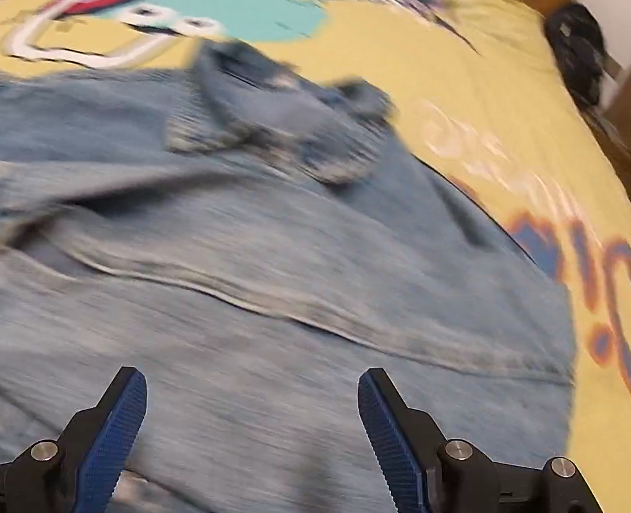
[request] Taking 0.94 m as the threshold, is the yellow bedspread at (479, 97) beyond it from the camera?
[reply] No.
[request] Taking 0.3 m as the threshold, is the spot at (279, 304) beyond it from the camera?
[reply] No.
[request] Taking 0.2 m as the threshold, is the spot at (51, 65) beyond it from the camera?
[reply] Yes.
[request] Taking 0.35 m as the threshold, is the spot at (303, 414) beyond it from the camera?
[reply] No.
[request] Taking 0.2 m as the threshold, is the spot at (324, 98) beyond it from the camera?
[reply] Yes.
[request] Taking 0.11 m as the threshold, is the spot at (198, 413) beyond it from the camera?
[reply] Yes.
